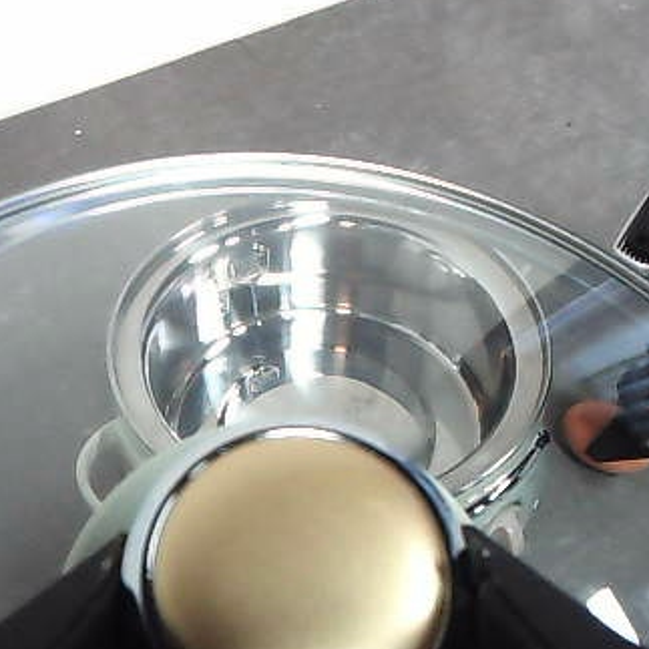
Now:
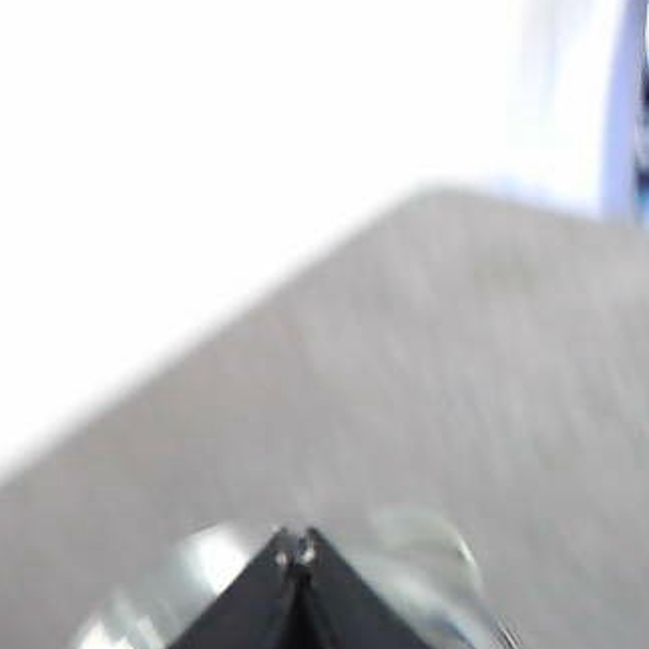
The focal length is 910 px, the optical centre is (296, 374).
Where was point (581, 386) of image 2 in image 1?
out of view
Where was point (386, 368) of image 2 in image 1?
[521, 79]
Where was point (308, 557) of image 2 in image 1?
on the gripper
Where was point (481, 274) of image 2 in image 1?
out of view
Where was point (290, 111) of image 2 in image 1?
out of view
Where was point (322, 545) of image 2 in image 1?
on the gripper
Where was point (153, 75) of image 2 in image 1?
out of view
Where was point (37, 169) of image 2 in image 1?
out of view
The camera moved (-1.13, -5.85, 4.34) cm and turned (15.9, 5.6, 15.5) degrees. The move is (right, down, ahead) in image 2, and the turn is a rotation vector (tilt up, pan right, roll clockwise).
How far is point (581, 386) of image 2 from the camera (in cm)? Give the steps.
Same point in image 1: out of view, so can't triangulate
Estimated depth ≈ 77.8 cm
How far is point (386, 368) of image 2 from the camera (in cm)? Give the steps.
Same point in image 1: (521, 79)
Lens distortion: small
Corrected for the turn = (521, 79) rotated by (-15.9, -5.6, -15.5) degrees = (372, 307)
Parallax in y = 307 - 368 = -61 px
Pixels from centre = 307 - 374 = -67 px
Depth = (focal length × move down - pixels from centre × move ahead) / parallax = (910 × (-5.85) - (-67) × 4.34) / (-61) = (-5323.5 - (-290.78)) / (-61) = -5032.72 / (-61) = 82.5 cm
